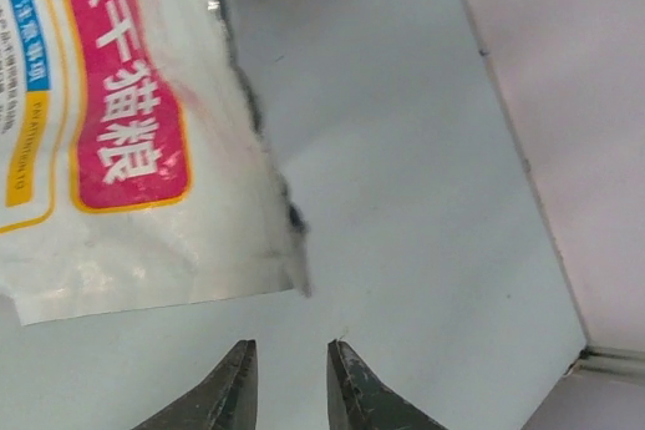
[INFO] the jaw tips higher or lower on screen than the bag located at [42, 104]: lower
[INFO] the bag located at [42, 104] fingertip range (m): 0.104
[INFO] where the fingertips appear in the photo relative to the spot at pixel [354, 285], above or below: below
